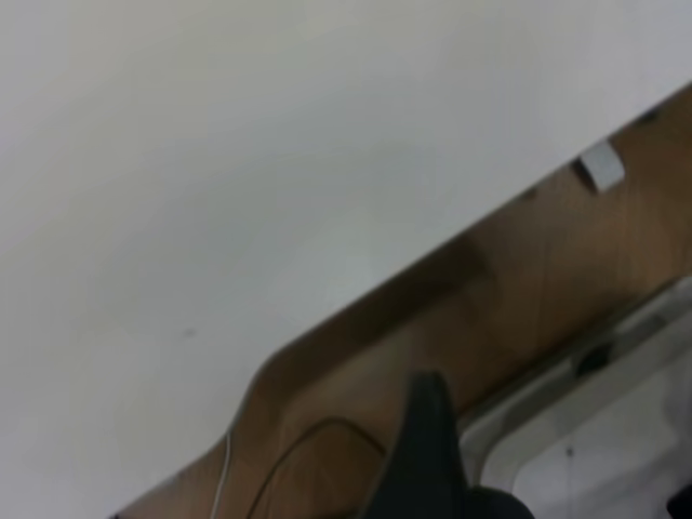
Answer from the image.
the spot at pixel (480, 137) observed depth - 37.4cm
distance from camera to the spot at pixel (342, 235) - 35.7cm
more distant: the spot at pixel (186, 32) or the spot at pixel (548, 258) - the spot at pixel (548, 258)
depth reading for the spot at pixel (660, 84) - 38.9cm
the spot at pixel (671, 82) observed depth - 39.0cm
